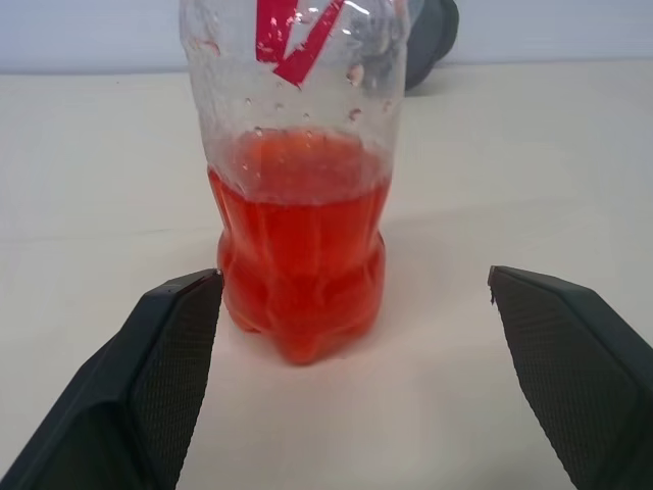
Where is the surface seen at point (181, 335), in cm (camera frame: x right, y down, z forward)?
(-2.7, 1.6, 7.4)

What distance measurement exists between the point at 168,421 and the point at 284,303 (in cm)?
6.9

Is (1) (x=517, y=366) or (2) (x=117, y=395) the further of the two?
(1) (x=517, y=366)

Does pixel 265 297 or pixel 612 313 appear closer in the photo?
pixel 612 313

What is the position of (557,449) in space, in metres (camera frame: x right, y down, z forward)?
(0.043, 0.038, 0.074)

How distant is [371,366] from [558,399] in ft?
0.269

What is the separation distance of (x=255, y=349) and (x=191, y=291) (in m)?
0.084

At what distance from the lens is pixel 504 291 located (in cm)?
9.5

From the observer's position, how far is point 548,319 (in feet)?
0.255

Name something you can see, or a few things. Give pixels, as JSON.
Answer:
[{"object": "drink", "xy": [298, 250]}]

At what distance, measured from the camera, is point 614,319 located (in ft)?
0.226

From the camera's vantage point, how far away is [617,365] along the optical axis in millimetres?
61

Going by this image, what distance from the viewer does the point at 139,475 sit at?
0.206ft

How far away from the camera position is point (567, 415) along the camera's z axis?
0.236ft

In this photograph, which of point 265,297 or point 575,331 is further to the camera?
point 265,297

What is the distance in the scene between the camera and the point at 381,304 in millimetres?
168

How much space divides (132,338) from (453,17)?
41.7 cm

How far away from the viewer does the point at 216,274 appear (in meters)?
0.101
